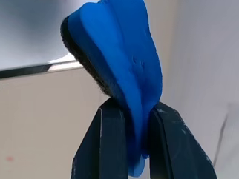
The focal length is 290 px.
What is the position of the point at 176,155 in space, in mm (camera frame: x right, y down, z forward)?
(18, 21, 92)

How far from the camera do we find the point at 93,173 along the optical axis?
0.086 m

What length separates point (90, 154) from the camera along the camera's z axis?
93 mm

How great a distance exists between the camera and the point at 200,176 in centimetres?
8.5

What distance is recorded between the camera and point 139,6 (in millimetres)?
109

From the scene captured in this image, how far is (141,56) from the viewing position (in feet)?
0.364

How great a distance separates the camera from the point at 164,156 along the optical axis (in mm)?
92

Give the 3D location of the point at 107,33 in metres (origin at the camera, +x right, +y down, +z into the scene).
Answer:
(-0.004, -0.020, 0.105)

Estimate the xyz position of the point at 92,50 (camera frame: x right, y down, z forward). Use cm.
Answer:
(-1.0, -1.4, 10.6)

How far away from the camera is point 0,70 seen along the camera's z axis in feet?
0.516

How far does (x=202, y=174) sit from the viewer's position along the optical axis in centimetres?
8.6

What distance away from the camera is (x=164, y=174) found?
0.088 metres
